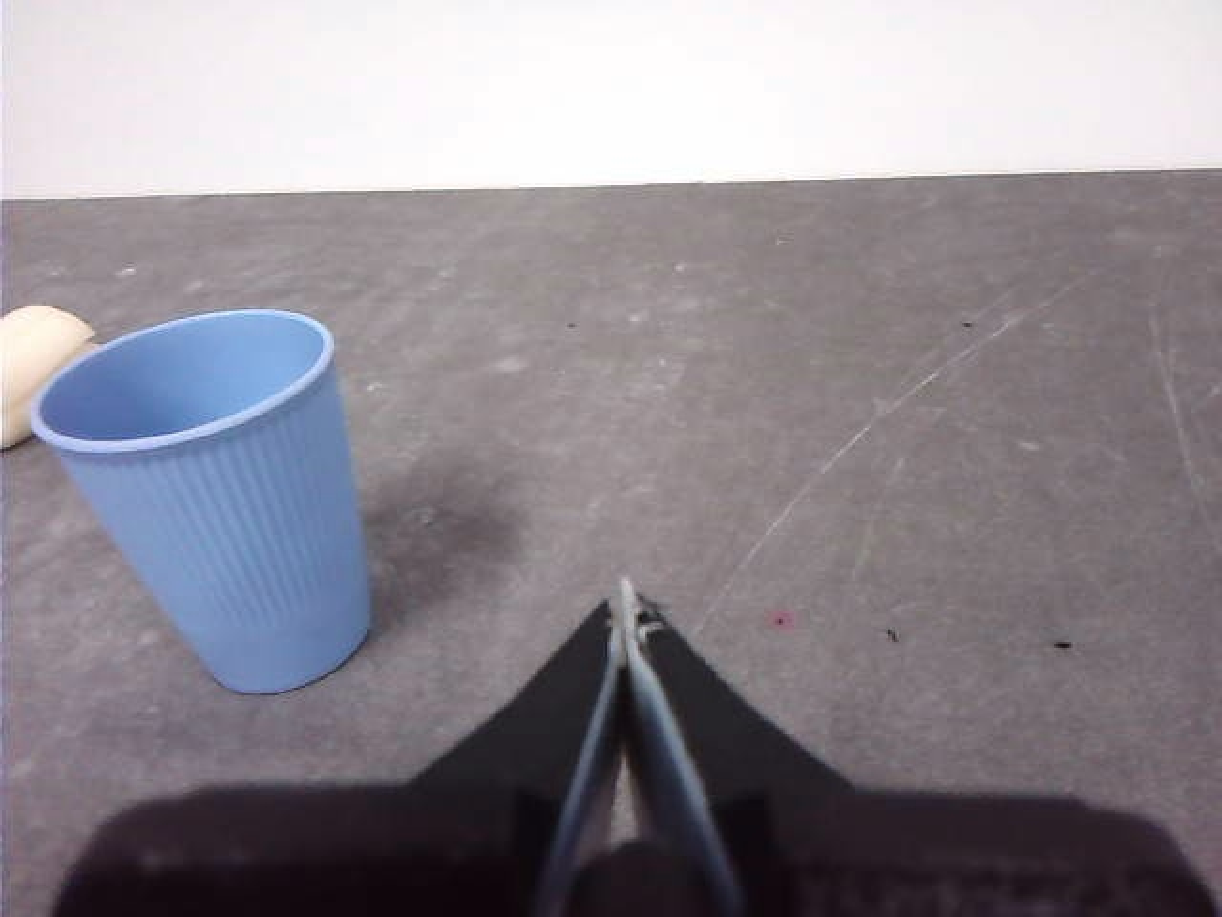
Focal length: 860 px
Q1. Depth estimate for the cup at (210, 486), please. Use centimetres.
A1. Approx. 23.4 centimetres.

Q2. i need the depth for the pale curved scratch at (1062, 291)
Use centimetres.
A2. Approx. 49.5 centimetres.

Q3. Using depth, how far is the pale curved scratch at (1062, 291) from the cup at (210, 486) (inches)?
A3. Approx. 18.0 inches.

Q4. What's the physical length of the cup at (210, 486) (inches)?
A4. Approx. 4.9 inches.

